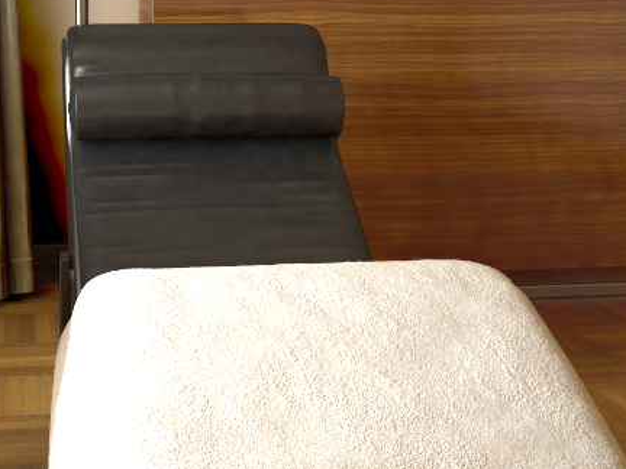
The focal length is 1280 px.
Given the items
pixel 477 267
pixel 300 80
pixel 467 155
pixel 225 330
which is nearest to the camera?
pixel 225 330

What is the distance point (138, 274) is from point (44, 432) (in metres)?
0.93

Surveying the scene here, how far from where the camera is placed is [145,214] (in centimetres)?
249

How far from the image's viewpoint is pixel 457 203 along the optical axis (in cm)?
357

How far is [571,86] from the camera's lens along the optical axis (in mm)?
3572

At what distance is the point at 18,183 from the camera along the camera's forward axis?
137 inches

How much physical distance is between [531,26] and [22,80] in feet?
4.57

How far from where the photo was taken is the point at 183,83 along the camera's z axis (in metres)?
2.59

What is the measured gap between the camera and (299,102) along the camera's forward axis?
2.63 m

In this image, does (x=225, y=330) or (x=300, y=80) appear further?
(x=300, y=80)

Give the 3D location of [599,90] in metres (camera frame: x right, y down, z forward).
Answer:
(0.79, -0.40, 3.59)

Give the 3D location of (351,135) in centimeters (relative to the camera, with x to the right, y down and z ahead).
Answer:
(10, -27, 346)

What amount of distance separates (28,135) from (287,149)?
50.4 inches

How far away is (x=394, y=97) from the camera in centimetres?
347

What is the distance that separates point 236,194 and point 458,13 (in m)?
1.16

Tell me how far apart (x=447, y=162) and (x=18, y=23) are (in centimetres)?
123

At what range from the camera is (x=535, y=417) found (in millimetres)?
1543

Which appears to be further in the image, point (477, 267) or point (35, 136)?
point (35, 136)

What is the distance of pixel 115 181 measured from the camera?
255 cm

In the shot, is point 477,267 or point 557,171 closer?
point 477,267

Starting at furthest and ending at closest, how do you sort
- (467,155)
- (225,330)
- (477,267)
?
(467,155)
(477,267)
(225,330)

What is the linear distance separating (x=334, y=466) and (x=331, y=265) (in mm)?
455

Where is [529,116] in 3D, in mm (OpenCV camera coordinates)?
(591, -326, 3564)
